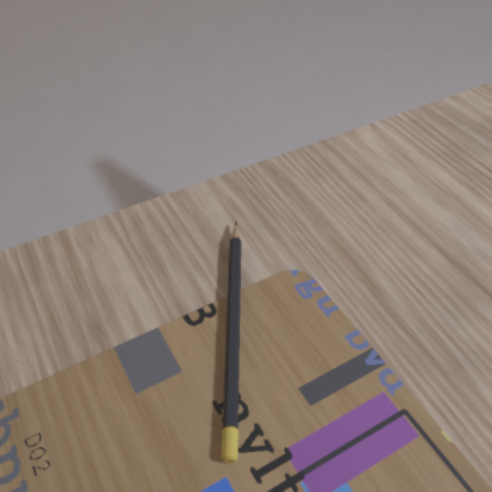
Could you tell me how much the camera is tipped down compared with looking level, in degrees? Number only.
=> 49
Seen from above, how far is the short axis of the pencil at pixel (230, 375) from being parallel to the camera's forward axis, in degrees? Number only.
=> 90
